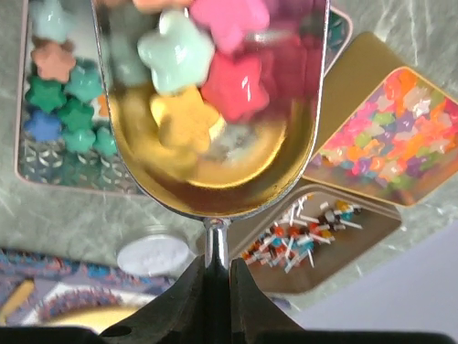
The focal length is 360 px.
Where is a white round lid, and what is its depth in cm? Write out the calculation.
Pixel: (155, 255)
Edge pixels: (117, 259), (189, 250)
Apparent size = √((189 − 117)² + (259 − 250)²) = 73 px
Real size ≈ 8.3 cm
Depth = focal length × real size / apparent size = 360 × 8.3 / 73 = 40.9 cm
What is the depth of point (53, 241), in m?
0.366
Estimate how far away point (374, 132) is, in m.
0.346
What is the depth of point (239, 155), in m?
0.120
